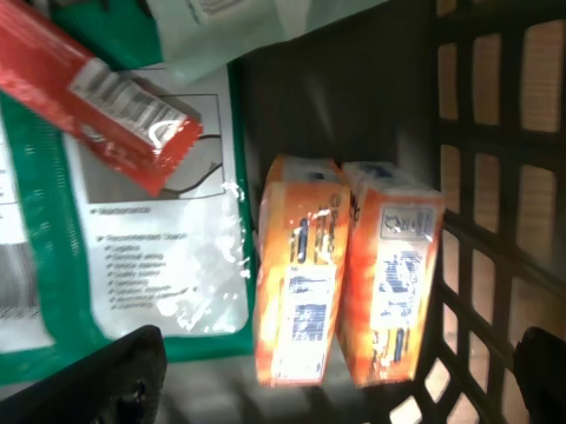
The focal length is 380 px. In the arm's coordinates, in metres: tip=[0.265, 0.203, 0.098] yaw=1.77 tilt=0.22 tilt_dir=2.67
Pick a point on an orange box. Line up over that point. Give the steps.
Orange box: pixel (304, 222)
Spot straight below the gripper: (320, 284)
Offset right in the picture ~ -0.006 m
Offset up in the picture ~ 0.023 m
Picture right, in the arm's axes = (cos(yaw), sin(yaw)) = (cos(1.77), sin(1.77)) = (-0.198, 0.980)
Picture up, in the arm's axes = (-sin(yaw), cos(yaw)) = (-0.980, -0.198)
Move = offset right * picture right + offset up * picture up = -0.006 * (-0.198, 0.980) + 0.023 * (-0.980, -0.198) = (-0.021, -0.010) m
Goal = tip + move = (0.265, 0.203) + (-0.021, -0.010) = (0.244, 0.193) m
Distance to move = sqrt((-0.021)**2 + (-0.010)**2) = 0.023 m
Lined up to begin with (within 0.02 m)? 0.023 >= 0.02, so no
